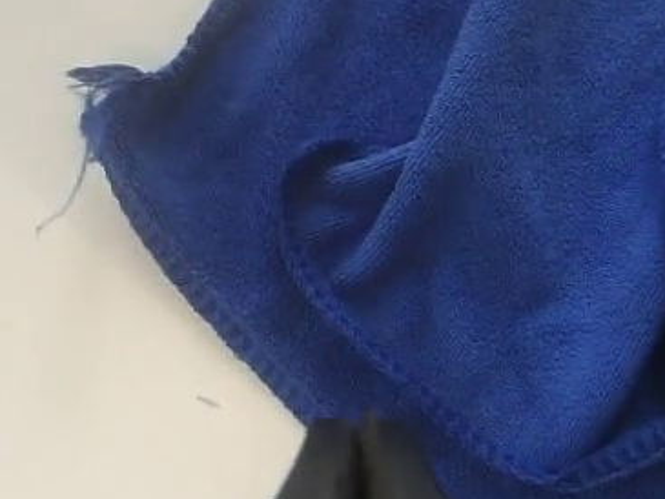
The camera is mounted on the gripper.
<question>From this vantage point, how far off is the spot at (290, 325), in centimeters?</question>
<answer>24.2 centimeters</answer>
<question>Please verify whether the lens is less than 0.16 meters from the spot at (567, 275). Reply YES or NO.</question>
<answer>NO</answer>
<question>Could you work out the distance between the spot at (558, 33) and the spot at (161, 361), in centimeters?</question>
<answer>14.0 centimeters</answer>
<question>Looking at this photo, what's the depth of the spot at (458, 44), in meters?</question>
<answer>0.246 meters</answer>
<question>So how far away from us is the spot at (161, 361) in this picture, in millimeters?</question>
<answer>241 millimeters</answer>
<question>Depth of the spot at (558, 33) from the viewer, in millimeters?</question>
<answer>245 millimeters</answer>
